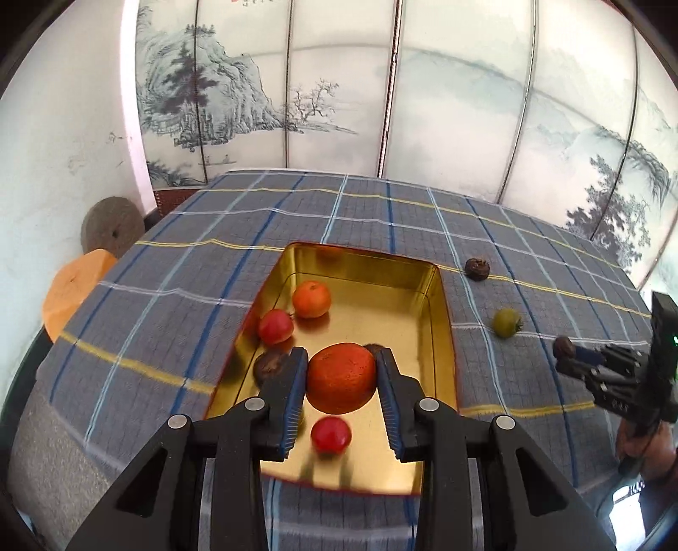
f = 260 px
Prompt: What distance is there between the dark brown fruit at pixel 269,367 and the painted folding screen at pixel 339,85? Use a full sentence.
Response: Between the dark brown fruit at pixel 269,367 and the painted folding screen at pixel 339,85, the distance is 1009 millimetres.

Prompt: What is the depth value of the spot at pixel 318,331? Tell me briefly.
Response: The spot at pixel 318,331 sits 266 millimetres from the camera.

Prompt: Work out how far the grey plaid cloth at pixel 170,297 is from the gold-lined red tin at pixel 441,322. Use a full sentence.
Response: From the grey plaid cloth at pixel 170,297 to the gold-lined red tin at pixel 441,322 it is 321 millimetres.

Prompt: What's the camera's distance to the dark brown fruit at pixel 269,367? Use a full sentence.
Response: Looking through the camera, the dark brown fruit at pixel 269,367 is about 202 millimetres away.

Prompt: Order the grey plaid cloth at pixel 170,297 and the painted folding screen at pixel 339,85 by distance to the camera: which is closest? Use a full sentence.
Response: Out of the grey plaid cloth at pixel 170,297 and the painted folding screen at pixel 339,85, closest to the camera is the grey plaid cloth.

